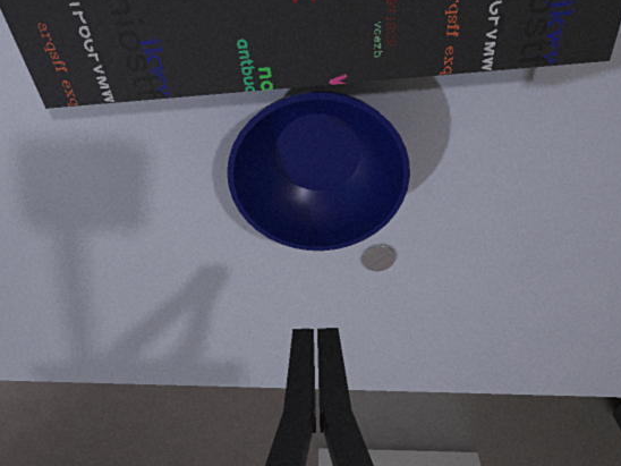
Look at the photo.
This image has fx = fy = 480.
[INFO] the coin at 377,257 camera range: 30 cm
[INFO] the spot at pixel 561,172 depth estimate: 27 cm
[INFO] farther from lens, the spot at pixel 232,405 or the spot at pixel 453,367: The spot at pixel 232,405
